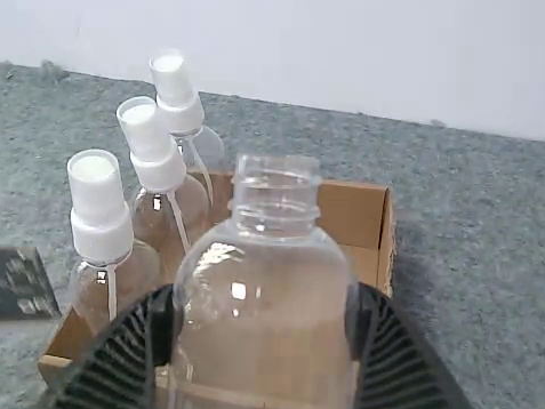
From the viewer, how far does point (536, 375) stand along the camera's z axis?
282 mm

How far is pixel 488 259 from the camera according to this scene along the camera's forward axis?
13.63 inches

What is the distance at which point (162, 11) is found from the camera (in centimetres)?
49.2

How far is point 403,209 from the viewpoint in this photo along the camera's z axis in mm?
387

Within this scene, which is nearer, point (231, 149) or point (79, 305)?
point (79, 305)

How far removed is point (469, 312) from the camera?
31.4cm

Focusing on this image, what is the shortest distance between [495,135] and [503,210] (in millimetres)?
104

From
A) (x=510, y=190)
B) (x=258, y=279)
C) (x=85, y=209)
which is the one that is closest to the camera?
(x=258, y=279)

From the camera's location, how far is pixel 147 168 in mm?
237

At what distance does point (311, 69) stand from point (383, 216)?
0.664ft

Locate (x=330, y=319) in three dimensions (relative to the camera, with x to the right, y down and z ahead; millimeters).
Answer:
(14, 27, 121)

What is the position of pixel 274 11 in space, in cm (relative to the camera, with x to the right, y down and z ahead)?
(0.2, -17.2, 45.5)

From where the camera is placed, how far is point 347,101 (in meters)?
0.49

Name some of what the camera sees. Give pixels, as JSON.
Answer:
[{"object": "uncapped bottle", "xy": [275, 215]}]

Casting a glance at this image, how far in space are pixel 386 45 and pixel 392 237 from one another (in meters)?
0.22

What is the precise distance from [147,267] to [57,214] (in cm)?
20.1

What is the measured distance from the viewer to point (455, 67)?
0.44 meters

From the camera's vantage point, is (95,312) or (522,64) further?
(522,64)
